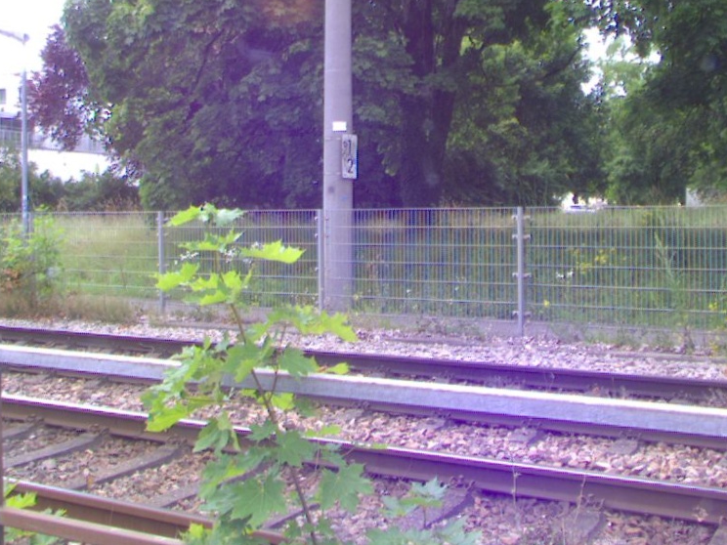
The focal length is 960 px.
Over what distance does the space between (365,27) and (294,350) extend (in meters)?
7.34

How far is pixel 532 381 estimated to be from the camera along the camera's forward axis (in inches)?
322

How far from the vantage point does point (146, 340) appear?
34.0ft

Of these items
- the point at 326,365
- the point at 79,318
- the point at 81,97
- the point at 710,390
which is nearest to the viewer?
the point at 710,390

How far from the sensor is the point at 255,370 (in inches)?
362

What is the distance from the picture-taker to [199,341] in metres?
10.1

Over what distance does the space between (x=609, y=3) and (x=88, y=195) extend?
80.1 ft

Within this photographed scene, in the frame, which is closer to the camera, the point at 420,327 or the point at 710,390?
the point at 710,390

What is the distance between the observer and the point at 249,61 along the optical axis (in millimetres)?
17274

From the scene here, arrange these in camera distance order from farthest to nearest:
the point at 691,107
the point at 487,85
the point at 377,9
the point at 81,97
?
the point at 81,97
the point at 487,85
the point at 377,9
the point at 691,107

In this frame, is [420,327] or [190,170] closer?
[420,327]

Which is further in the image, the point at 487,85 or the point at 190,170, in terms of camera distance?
the point at 487,85

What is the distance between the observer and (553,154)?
46.5 metres

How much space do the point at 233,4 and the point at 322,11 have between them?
149cm

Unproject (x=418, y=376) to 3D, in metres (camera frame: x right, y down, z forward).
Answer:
(0.50, 0.90, 8.74)

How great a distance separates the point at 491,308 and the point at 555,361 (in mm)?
3766

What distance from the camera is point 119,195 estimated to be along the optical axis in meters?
32.8

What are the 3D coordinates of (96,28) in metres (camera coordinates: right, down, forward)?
(-4.53, -3.97, 15.99)

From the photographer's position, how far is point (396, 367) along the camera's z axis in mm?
8844

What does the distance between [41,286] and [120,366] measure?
5242mm

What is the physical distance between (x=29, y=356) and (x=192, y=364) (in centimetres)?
154

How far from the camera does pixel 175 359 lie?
9.89m

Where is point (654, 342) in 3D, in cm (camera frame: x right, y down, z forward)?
(294, 67, 983)
